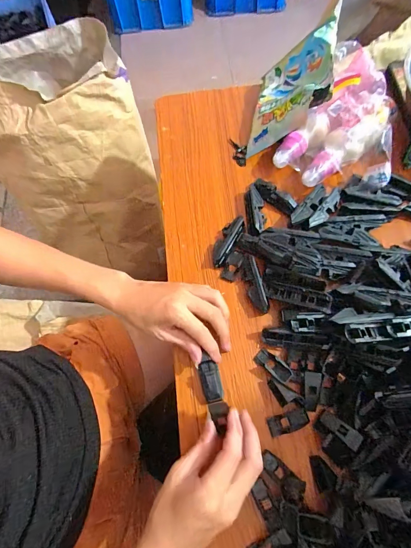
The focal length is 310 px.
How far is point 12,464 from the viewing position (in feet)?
1.00

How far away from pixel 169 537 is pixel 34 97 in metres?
0.70

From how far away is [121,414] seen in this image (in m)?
0.44

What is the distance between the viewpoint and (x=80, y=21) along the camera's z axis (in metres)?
0.64

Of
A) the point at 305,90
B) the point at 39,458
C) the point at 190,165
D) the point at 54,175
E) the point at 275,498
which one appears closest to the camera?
the point at 275,498

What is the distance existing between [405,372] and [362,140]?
283mm

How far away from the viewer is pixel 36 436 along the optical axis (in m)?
0.34

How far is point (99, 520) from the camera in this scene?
0.38 m

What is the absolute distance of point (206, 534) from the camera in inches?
9.47

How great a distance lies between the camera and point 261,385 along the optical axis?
33.3cm

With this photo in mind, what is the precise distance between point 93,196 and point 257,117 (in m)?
0.41

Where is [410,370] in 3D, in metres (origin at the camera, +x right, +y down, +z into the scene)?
(0.201, 0.095, 0.301)

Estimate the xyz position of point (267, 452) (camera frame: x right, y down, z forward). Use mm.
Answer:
(63, 179, 309)

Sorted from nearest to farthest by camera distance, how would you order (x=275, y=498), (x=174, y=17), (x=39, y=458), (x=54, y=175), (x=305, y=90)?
(x=275, y=498), (x=39, y=458), (x=305, y=90), (x=54, y=175), (x=174, y=17)

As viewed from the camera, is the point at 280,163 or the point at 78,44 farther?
the point at 78,44

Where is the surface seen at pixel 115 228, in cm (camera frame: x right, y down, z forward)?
(-22.2, -11.1, 75.5)

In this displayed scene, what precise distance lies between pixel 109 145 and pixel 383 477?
0.67 meters

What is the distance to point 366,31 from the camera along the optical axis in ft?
2.33

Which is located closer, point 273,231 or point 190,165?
point 273,231

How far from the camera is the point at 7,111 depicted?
60.3 centimetres

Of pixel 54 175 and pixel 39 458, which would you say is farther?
pixel 54 175

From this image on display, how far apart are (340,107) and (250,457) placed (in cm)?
42.9

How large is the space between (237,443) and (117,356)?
29.9cm
